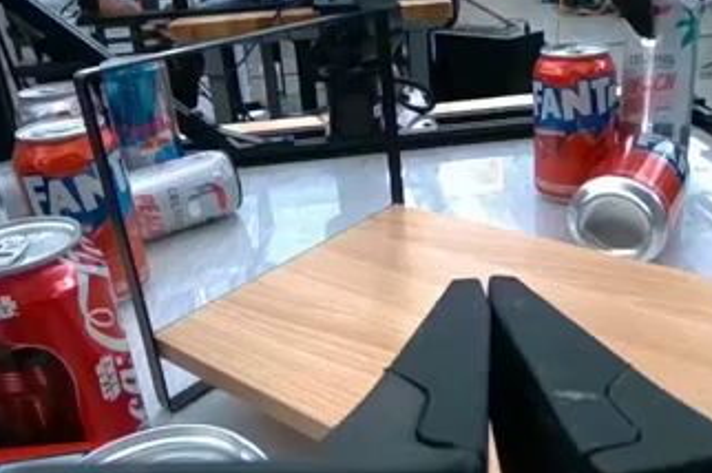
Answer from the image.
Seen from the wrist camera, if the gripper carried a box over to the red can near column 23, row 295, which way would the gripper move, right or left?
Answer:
left
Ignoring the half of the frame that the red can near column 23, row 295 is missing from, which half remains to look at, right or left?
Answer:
left
